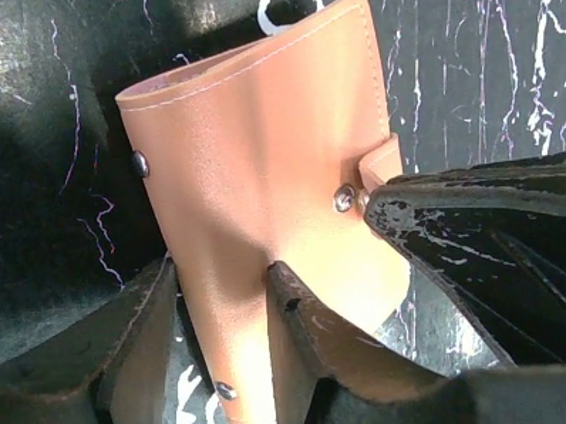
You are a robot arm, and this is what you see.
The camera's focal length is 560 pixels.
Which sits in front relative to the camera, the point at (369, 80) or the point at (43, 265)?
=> the point at (43, 265)
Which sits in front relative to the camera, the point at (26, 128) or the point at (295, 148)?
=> the point at (26, 128)
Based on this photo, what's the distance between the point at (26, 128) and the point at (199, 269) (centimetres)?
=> 5.3 cm
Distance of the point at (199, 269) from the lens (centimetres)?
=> 13.9 cm
